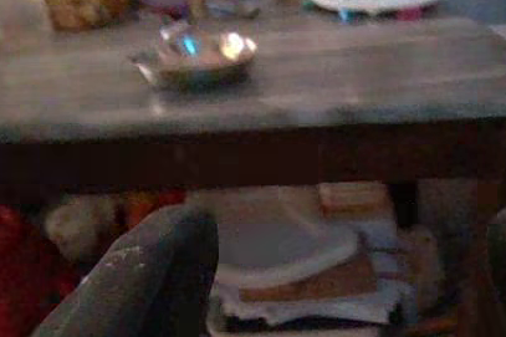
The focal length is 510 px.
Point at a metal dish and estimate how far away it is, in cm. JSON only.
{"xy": [182, 70], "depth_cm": 48.4}
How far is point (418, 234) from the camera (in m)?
1.096
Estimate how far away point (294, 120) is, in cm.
45.0
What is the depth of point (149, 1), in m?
0.875
